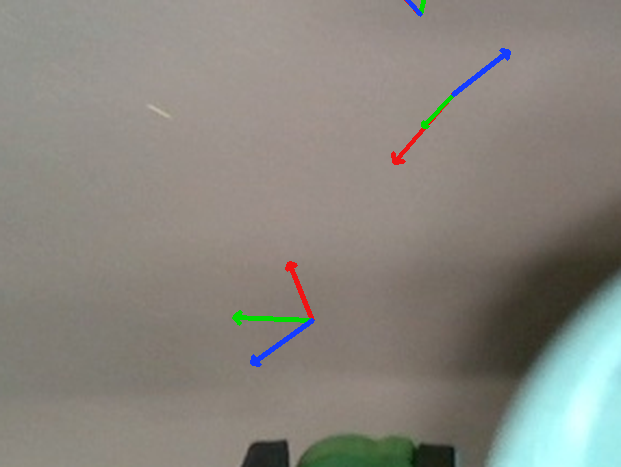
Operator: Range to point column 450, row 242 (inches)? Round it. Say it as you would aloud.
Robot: Eight inches
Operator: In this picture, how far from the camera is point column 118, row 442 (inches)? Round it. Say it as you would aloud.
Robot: Ten inches
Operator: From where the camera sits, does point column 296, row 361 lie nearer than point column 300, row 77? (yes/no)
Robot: No
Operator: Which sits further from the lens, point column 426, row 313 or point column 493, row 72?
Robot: Point column 426, row 313
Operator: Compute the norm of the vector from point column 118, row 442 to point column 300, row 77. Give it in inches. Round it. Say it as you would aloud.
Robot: Five inches
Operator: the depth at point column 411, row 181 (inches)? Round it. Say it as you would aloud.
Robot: Eight inches
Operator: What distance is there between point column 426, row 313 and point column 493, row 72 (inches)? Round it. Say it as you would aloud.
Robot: Three inches
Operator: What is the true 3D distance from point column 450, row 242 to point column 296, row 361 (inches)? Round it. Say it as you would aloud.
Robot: Two inches
